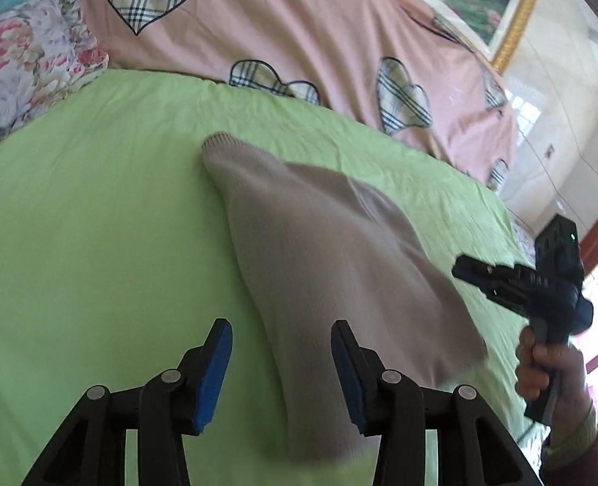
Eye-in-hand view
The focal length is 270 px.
Need to know how much deeper the point at 385,192 is than the bed at 71,226. Roughly is fine.

~312 millimetres.

Looking at this photo, what's the depth of the beige knit garment at 330,269? Roughly is fine.

~179 millimetres.

From where the camera stands, is the point at 349,304 or the pink quilt at 308,32 closer?

The point at 349,304.

Can you estimate how far the point at 471,334 is from the beige knit garment at 330,269? Roughly is fine.

~181 millimetres.

How far from the camera would you say the point at 236,478 is? Roughly is fine.

~113 millimetres.

